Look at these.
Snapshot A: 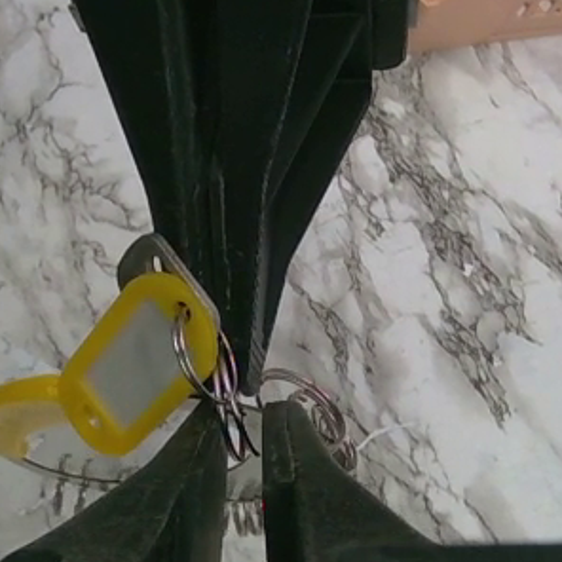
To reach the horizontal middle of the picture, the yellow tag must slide right.
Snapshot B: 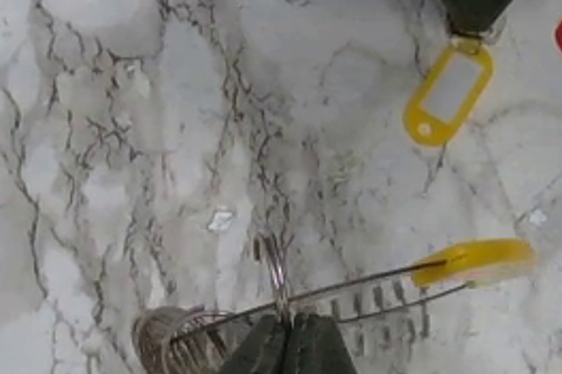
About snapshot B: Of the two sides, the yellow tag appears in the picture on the right.
